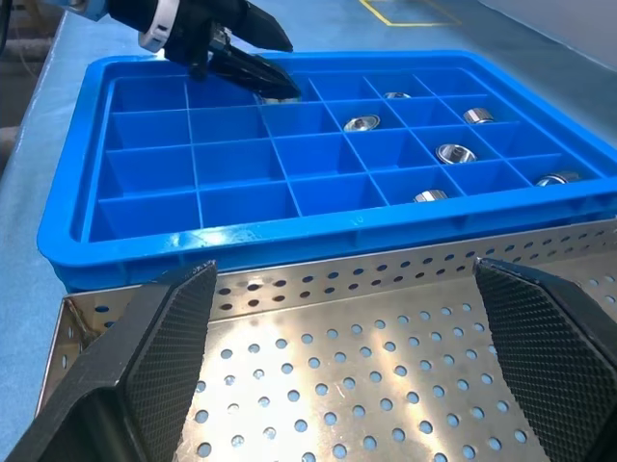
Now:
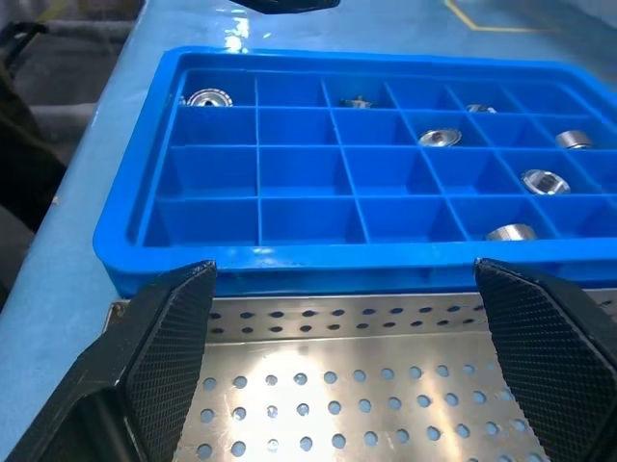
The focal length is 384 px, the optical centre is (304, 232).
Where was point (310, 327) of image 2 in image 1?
[258, 301]
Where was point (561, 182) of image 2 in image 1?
[468, 152]
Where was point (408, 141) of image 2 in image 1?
[333, 128]
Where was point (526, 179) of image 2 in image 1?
[439, 153]
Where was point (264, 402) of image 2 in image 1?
[222, 374]
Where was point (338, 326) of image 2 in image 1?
[283, 297]
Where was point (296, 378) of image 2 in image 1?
[250, 350]
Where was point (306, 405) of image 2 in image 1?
[261, 371]
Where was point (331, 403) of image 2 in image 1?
[283, 367]
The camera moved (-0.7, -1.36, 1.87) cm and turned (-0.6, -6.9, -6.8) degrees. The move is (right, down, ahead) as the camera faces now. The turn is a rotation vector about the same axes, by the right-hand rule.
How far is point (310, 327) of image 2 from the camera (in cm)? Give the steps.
In image 1: (258, 301)
Lens distortion: small
Corrected for the turn = (258, 301) rotated by (0.6, 6.9, 6.8) degrees = (297, 293)
Disparity in y = 293 - 327 = -34 px
Pixels from centre = 293 - 232 = 61 px
Depth = (focal length × move down - pixels from centre × move ahead) / disparity = (384 × (-1.36) - 61 × 1.87) / (-34) = (-522.24 - 114.07) / (-34) = -636.31 / (-34) = 18.7 cm
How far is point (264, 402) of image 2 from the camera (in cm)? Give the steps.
In image 1: (222, 374)
Lens distortion: small
Corrected for the turn = (222, 374) rotated by (0.6, 6.9, 6.8) degrees = (254, 359)
Disparity in y = 359 - 402 = -43 px
Pixels from centre = 359 - 232 = 127 px
Depth = (focal length × move down - pixels from centre × move ahead) / disparity = (384 × (-1.36) - 127 × 1.87) / (-43) = (-522.24 - 237.49) / (-43) = -759.73 / (-43) = 17.7 cm
